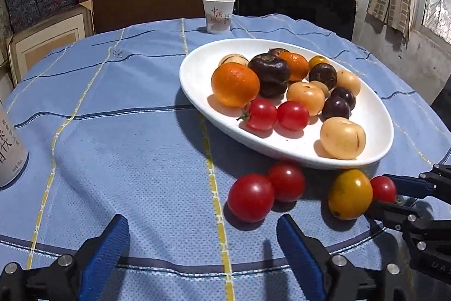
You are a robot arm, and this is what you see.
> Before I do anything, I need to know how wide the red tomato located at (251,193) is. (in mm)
For the red tomato located at (251,193), the width is 29 mm.
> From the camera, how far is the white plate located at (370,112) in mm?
Seen from the camera, the white plate located at (370,112) lies at a depth of 202 mm.
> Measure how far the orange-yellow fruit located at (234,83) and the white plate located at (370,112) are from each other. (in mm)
In the real scene, the orange-yellow fruit located at (234,83) and the white plate located at (370,112) are separated by 188 mm, point to point.
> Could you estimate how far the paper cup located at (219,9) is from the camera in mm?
Seen from the camera, the paper cup located at (219,9) lies at a depth of 370 mm.
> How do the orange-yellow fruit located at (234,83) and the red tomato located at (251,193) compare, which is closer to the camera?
Comparing the orange-yellow fruit located at (234,83) with the red tomato located at (251,193), the nearer to the camera is the red tomato.
